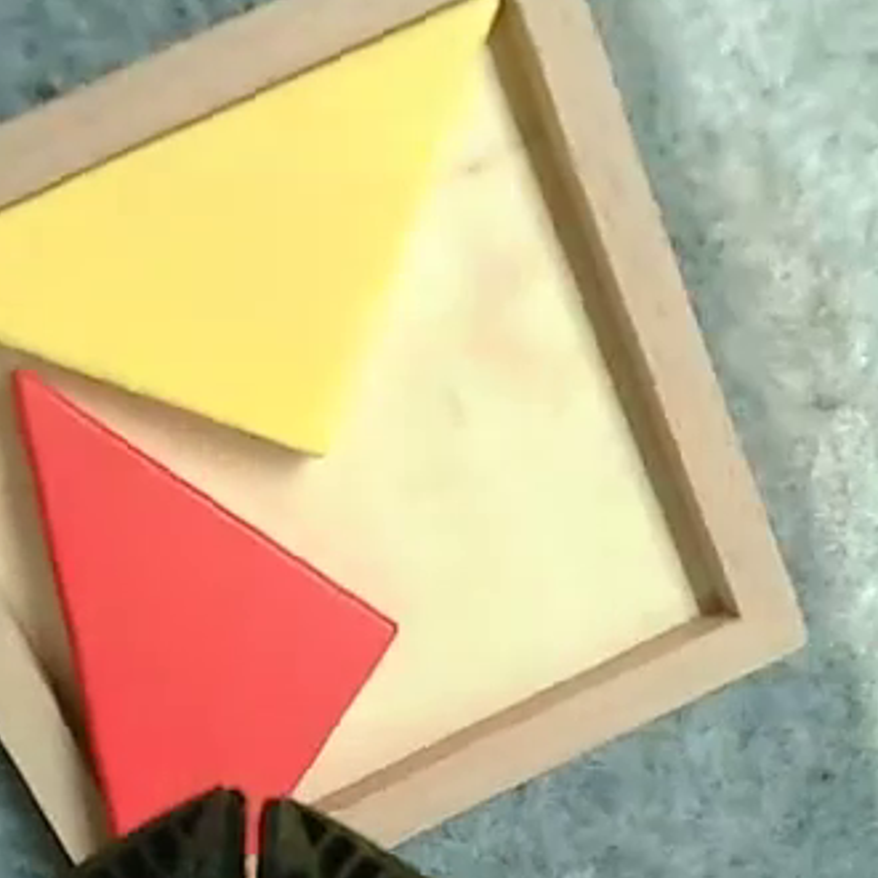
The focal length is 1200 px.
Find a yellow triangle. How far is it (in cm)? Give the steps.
Pixel: (222, 256)
Edge pixels: (173, 131), (318, 454)
Apparent size = sqrt((318 - 173)^2 + (454 - 131)^2) = 354 px
Actual size ≈ 4.8 cm
Depth = focal length * actual size / apparent size = 1200 * 4.8 / 354 = 16.3 cm
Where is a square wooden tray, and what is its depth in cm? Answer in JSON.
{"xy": [671, 360], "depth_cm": 18.0}
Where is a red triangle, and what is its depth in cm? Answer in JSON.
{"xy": [184, 629], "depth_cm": 17.8}
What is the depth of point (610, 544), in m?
0.19
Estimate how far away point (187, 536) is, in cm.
17.5
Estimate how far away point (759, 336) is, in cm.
19.1
